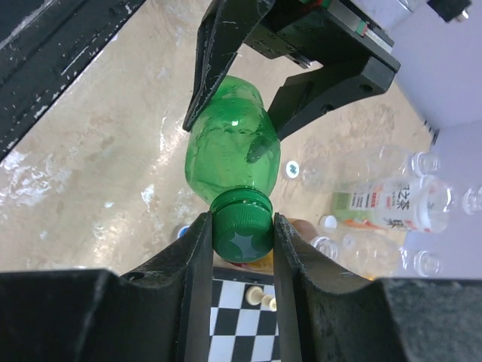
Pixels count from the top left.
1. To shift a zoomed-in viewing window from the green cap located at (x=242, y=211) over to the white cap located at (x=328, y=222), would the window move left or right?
right
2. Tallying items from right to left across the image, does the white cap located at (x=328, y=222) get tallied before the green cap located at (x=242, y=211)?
yes
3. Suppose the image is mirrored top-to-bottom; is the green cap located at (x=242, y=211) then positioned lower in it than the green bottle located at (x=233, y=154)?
no
